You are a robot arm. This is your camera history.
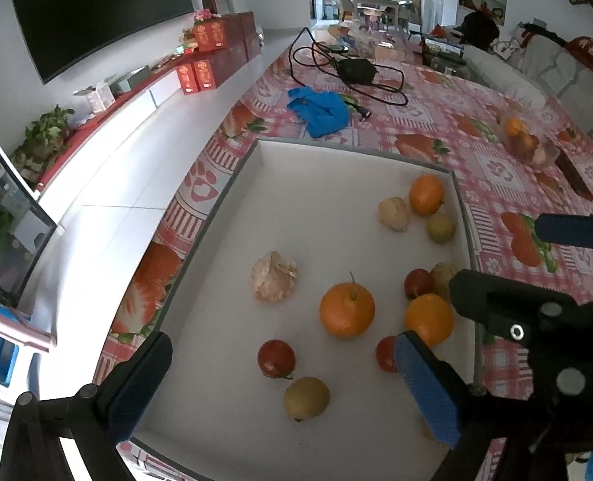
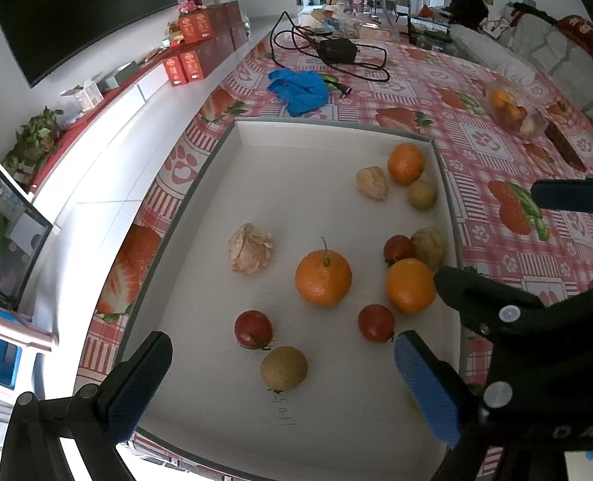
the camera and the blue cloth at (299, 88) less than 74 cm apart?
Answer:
yes
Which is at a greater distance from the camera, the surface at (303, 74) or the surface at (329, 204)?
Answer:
the surface at (303, 74)
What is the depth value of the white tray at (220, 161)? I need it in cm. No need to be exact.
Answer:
around 24 cm
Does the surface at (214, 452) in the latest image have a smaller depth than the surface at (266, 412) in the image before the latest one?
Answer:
yes
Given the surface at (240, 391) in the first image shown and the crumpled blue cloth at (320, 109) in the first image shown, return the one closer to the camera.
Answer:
the surface at (240, 391) in the first image shown
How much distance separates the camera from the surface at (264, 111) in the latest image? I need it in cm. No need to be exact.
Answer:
around 33 cm
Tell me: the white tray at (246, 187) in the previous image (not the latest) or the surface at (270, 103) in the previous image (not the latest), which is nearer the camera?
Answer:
the white tray at (246, 187) in the previous image (not the latest)
